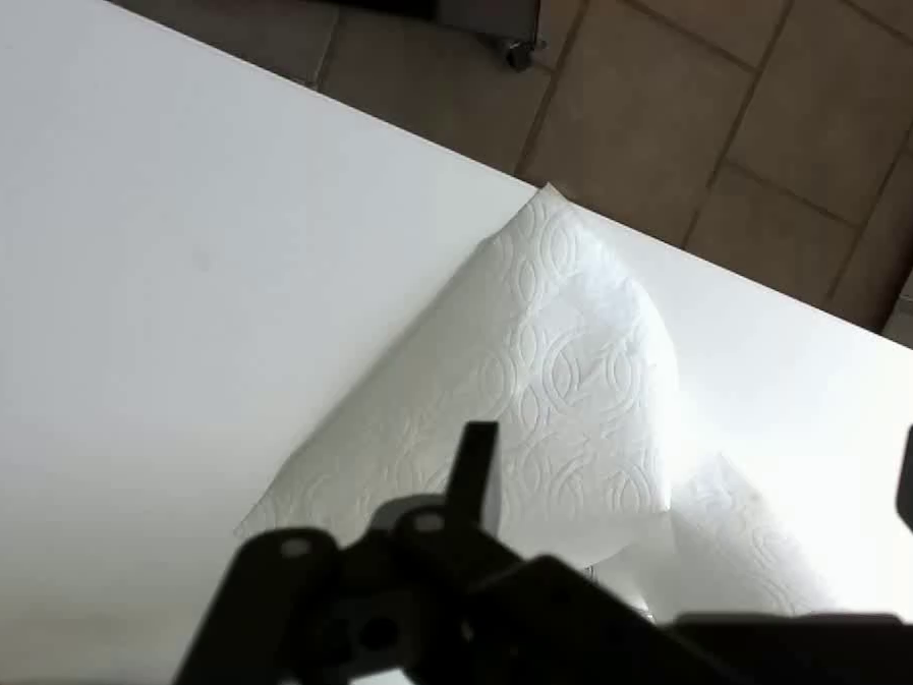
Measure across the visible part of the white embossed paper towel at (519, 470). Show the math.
Real size ≈ 17.4 cm
Opposite edges: (388, 353), (611, 553)
Apparent size = sqrt((611 - 388)^2 + (553 - 353)^2) = 300 px
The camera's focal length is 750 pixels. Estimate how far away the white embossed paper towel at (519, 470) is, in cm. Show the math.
Distance from the camera = focal length * real size / apparent size = 750 * 17.4 / 300 = 43.5 cm
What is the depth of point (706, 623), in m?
0.095
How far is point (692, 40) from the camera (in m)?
1.123
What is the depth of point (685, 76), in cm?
113.6
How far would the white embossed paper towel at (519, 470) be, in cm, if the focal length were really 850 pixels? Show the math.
Distance from the camera = focal length * real size / apparent size = 850 * 17.4 / 300 = 49.3 cm
